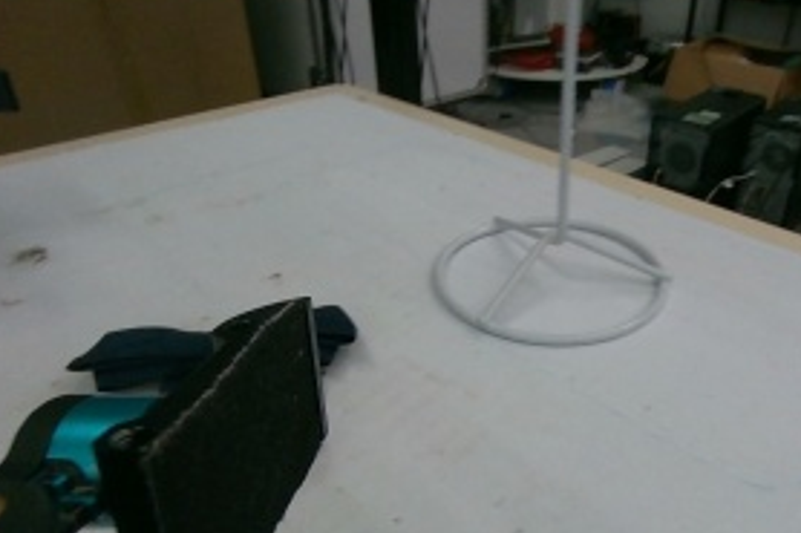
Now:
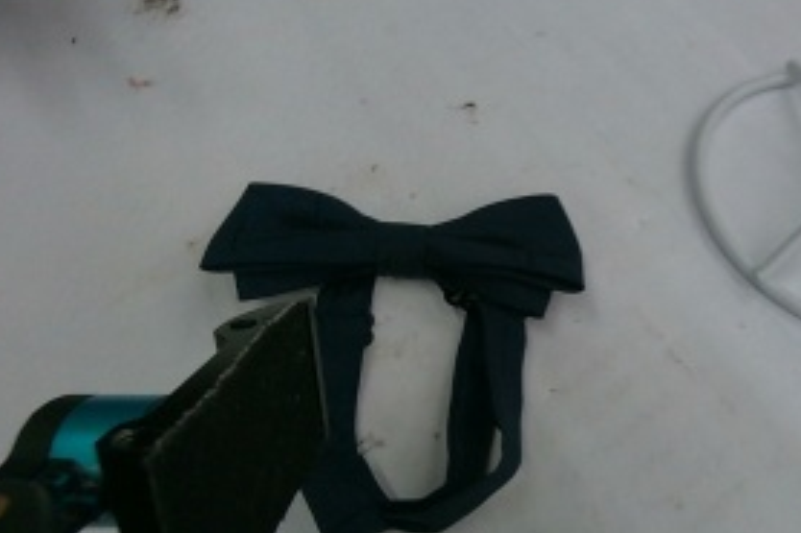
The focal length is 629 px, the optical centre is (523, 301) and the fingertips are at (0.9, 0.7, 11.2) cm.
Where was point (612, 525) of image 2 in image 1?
[393, 472]
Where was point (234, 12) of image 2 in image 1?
[92, 254]
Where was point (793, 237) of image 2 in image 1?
[497, 296]
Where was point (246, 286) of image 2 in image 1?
[105, 380]
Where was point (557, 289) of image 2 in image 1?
[339, 344]
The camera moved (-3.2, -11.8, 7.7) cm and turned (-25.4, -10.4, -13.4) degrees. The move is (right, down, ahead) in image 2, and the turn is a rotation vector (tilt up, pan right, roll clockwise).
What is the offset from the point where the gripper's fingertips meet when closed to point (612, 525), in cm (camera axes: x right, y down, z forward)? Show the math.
Same point in image 1: (393, 472)
Lens distortion: small
Without the rotation = (393, 472) rotated by (25.4, 10.4, 13.4) degrees = (508, 169)
Shift in y = 169 - 525 = -356 px
Pixels from centre = 169 - 301 = -132 px
Depth = (focal length * move down - pixels from centre * move ahead) / shift = (629 * (-11.8) - (-132) * 7.7) / (-356) = (-7422.2 - (-1016.4)) / (-356) = -6405.8 / (-356) = 18.0 cm
Right of the camera = (x - centre x) * depth / focal length = (612 - 523) * 18.0 / 629 = 2.5 cm
Down from the camera = (y - centre y) * depth / focal length = (525 - 301) * 18.0 / 629 = 6.4 cm
From the fingertips = (right, down, depth) - fingertips = (2.5, 6.4, 18.0) - (0.9, 0.7, 11.2) = (1.6, 5.7, 6.8) cm
Between the fingers? no
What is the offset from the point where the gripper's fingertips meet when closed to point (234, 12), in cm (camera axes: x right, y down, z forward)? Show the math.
Same point in image 1: (92, 254)
Lens distortion: small
Without the rotation = (92, 254) rotated by (25.4, 10.4, 13.4) degrees = (243, -133)
Shift in y = -133 - 12 = -145 px
Pixels from centre = -133 - 301 = -434 px
Depth = (focal length * move down - pixels from centre * move ahead) / shift = (629 * (-11.8) - (-434) * 7.7) / (-145) = (-7422.2 - (-3341.8)) / (-145) = -4080.4 / (-145) = 28.1 cm
Right of the camera = (x - centre x) * depth / focal length = (234 - 523) * 28.1 / 629 = -12.9 cm
Down from the camera = (y - centre y) * depth / focal length = (12 - 301) * 28.1 / 629 = -12.9 cm
From the fingertips = (right, down, depth) - fingertips = (-12.9, -12.9, 28.1) - (0.9, 0.7, 11.2) = (-13.8, -13.6, 16.9) cm
Between the fingers? no
